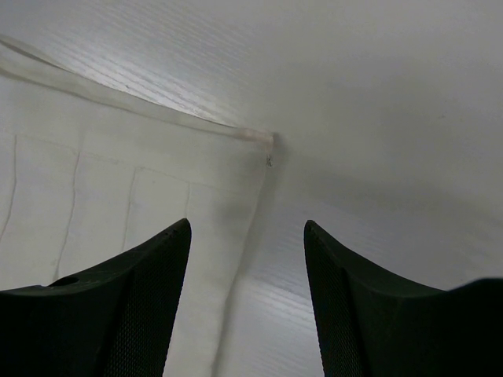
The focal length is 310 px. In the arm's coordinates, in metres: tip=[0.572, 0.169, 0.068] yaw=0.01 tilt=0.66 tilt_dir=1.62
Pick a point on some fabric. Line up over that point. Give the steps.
Fabric: pixel (98, 176)
Spot straight below the gripper: (252, 201)
Gap right in the image ≈ -0.097 m
Gap up in the image ≈ 0.016 m
Image right, in the arm's axes = (cos(yaw), sin(yaw)) = (cos(0.01), sin(0.01)) = (1.000, 0.010)
Image up, in the arm's axes = (-sin(yaw), cos(yaw)) = (-0.010, 1.000)
Move = gap right × image right + gap up × image up = -0.097 × (1.000, 0.010) + 0.016 × (-0.010, 1.000) = (-0.097, 0.015) m
Target = tip + move = (0.572, 0.169) + (-0.097, 0.015) = (0.475, 0.184) m
Length of the move = √((-0.097)² + 0.015²) = 0.098 m
Lined up before moving (within 0.02 m)? 0.098 ≥ 0.02, so no
